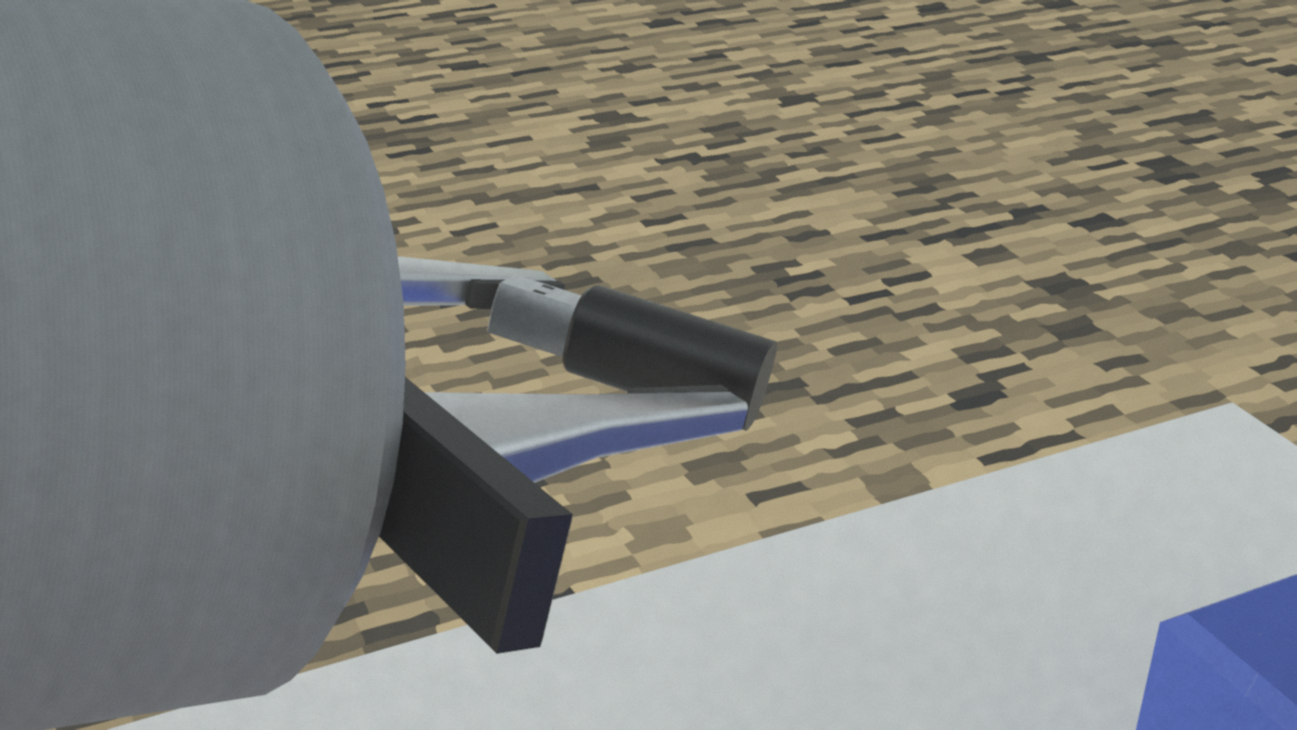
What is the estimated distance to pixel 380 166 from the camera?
305.9cm

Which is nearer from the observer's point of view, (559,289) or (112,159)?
(112,159)

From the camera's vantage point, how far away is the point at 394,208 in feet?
9.51

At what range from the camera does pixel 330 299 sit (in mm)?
152

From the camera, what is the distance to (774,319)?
8.419 ft

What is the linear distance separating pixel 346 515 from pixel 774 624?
0.44 meters

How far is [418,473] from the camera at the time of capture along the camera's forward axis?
16.1cm

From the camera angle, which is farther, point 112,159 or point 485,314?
point 485,314

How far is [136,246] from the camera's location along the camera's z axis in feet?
0.46

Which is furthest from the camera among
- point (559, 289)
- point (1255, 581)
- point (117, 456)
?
point (1255, 581)

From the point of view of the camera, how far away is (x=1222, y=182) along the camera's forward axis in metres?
3.05

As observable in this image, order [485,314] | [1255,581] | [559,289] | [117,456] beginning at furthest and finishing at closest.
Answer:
1. [485,314]
2. [1255,581]
3. [559,289]
4. [117,456]

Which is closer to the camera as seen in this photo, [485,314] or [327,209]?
[327,209]

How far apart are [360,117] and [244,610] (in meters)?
3.20

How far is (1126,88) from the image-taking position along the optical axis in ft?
11.36

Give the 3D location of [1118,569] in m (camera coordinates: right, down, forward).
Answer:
(0.180, 0.078, 0.618)

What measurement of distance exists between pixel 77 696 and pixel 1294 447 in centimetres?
63.1

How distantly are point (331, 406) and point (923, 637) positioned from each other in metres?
0.46

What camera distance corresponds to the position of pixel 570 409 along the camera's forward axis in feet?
0.62

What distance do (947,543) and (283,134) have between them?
19.97 inches

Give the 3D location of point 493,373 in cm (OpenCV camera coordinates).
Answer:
(-23.1, 1.3, 241.0)

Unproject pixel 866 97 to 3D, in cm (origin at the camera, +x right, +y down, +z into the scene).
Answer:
(45.8, -56.1, 339.5)
